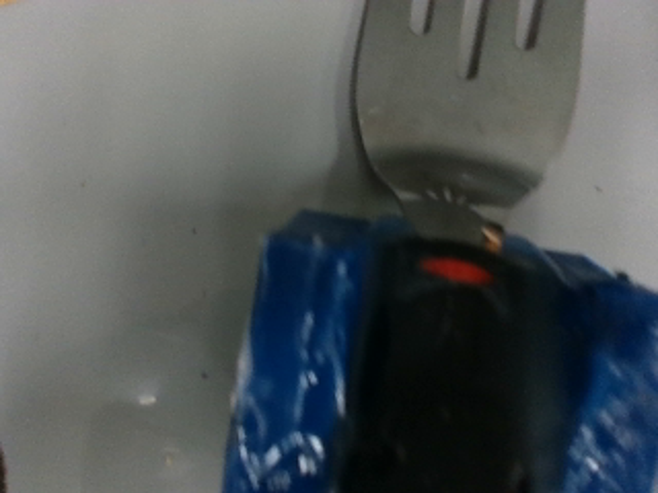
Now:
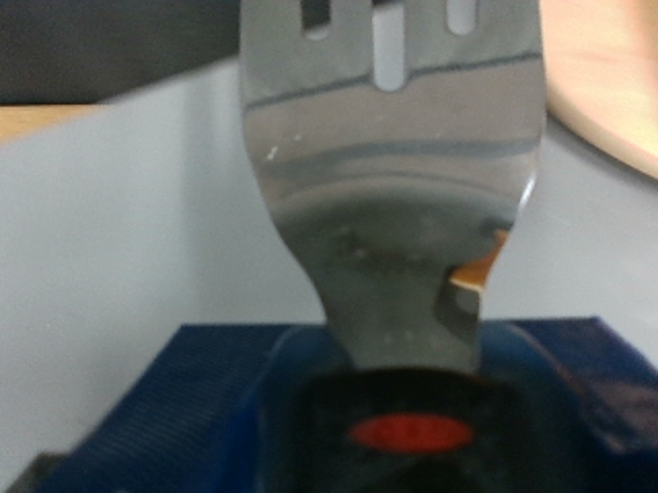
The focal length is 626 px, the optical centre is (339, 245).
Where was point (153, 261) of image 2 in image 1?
[287, 171]
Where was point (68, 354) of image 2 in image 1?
[175, 275]
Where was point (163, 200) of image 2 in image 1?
[306, 89]
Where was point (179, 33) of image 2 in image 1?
out of view
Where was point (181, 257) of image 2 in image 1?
[324, 170]
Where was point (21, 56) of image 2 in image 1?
out of view
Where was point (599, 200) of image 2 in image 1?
out of view
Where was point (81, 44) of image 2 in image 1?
out of view
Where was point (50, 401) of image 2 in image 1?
[148, 332]
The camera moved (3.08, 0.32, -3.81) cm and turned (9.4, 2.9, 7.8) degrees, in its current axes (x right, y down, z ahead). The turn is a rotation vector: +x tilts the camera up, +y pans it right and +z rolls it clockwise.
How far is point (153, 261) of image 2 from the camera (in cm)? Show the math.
In image 1: (287, 171)
Lens distortion: small
Corrected for the turn = (287, 171) rotated by (-9.4, -2.9, -7.8) degrees = (253, 284)
Parallax in x = 253 - 153 = 100 px
Pixels from centre = 253 - 339 = -86 px
Depth = (focal length · move right - pixels from centre · move ahead) / parallax = (626 · 3.08 - (-86) · (-3.81)) / 100 = (1928.08 - 327.66) / 100 = 1600.42 / 100 = 16.0 cm
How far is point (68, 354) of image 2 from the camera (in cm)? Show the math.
In image 1: (175, 275)
Lens distortion: small
Corrected for the turn = (175, 275) rotated by (-9.4, -2.9, -7.8) degrees = (149, 406)
Parallax in x = 149 - 68 = 81 px
Pixels from centre = 149 - 339 = -190 px
Depth = (focal length · move right - pixels from centre · move ahead) / parallax = (626 · 3.08 - (-190) · (-3.81)) / 81 = (1928.08 - 723.9) / 81 = 1204.18 / 81 = 14.9 cm
